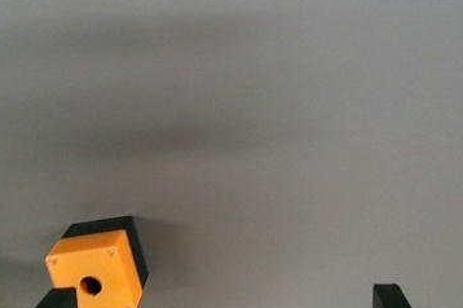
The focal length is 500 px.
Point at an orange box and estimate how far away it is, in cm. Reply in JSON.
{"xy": [96, 260], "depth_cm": 48.0}
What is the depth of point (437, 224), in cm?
52.9
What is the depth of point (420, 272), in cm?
54.7
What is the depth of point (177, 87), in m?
0.494
